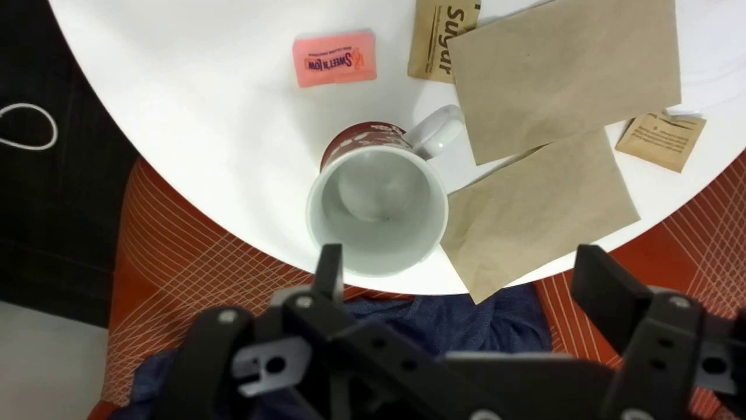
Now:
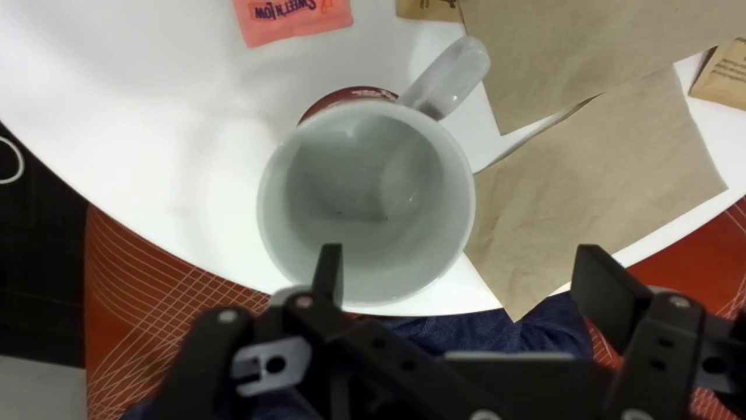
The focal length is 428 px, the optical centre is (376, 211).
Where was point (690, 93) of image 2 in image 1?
[616, 148]
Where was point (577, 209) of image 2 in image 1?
[529, 224]
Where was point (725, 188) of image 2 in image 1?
[638, 218]
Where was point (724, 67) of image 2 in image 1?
[640, 132]
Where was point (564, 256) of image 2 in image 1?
[518, 258]
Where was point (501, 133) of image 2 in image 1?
[477, 163]
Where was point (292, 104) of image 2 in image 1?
[327, 129]
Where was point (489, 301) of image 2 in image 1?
[458, 286]
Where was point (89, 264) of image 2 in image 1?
[125, 231]
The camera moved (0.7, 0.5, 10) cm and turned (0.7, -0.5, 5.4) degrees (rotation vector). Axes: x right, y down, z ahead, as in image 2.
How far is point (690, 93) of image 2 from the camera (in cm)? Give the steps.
In image 1: (616, 148)
Lens distortion: small
Without the rotation = (616, 148) rotated by (-0.7, 0.5, -5.4) degrees = (614, 131)
Disparity in x = 614 − 690 = -76 px
Pixels from centre = 614 − 376 = 238 px
Depth = (focal length × move right − pixels from centre × move ahead) / disparity = (428 × 0.7 − 238 × 10) / (-76) = (299.6 − 2380) / (-76) = -2080.4 / (-76) = 27.4 cm
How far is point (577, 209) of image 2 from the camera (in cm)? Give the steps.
In image 1: (529, 224)
Lens distortion: small
Without the rotation = (529, 224) rotated by (-0.7, 0.5, -5.4) degrees = (534, 215)
Disparity in x = 534 − 577 = -43 px
Pixels from centre = 534 − 376 = 158 px
Depth = (focal length × move right − pixels from centre × move ahead) / disparity = (428 × 0.7 − 158 × 10) / (-43) = (299.6 − 1580) / (-43) = -1280.4 / (-43) = 29.8 cm
